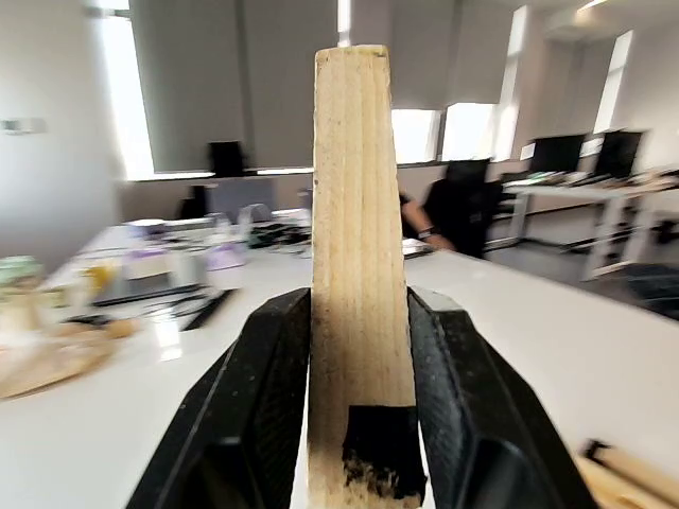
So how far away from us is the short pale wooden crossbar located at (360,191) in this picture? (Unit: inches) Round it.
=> 4 in.
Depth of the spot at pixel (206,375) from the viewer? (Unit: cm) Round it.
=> About 6 cm.
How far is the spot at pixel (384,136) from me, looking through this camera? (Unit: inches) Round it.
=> Roughly 4 in.
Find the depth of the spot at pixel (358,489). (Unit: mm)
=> Around 79 mm.
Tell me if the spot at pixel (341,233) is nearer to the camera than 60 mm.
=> no
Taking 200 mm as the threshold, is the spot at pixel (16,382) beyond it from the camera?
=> yes
